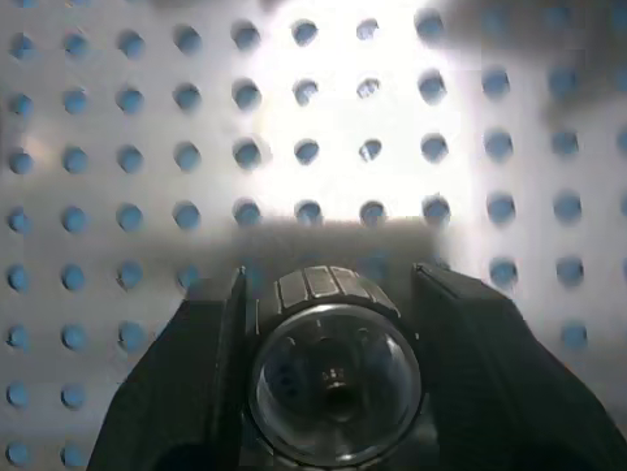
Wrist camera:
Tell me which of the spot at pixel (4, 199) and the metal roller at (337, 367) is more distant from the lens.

the spot at pixel (4, 199)

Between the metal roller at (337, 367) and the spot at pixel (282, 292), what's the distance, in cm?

around 2.4 centimeters

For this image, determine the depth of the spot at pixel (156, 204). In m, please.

around 0.130 meters

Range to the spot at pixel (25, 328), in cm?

around 13.0 centimeters

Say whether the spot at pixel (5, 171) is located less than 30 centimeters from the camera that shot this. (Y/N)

Y

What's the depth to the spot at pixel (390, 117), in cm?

around 12.9 centimeters

